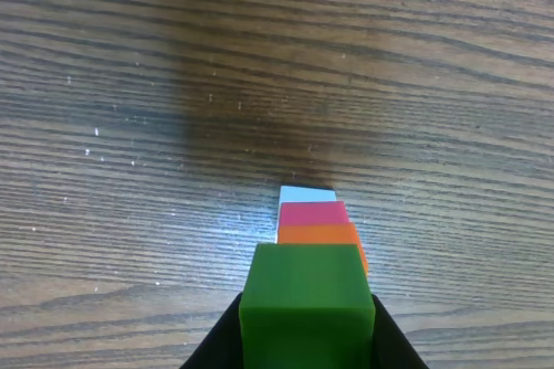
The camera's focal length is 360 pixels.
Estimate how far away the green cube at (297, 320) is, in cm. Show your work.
True size ≈ 2.7 cm
Edge pixels: (240, 320), (373, 320)
Size in the image = 373 - 240 = 133 px
Depth = focal length * true size / size in the image = 360 * 2.7 / 133 = 7.3 cm
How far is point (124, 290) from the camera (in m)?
0.189
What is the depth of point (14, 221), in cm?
17.4
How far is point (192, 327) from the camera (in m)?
0.199
